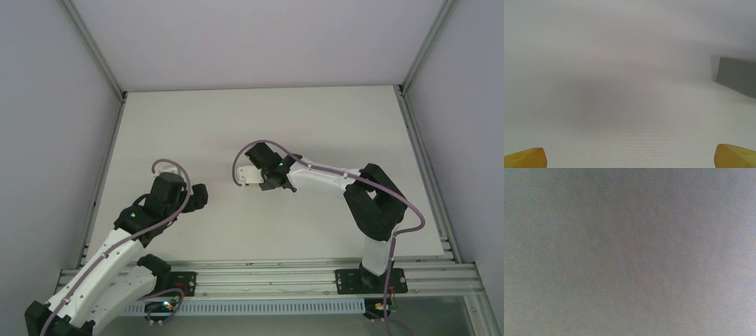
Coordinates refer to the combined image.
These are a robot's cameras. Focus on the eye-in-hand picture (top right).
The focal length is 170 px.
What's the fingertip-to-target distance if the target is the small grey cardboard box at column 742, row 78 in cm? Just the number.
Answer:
28.3
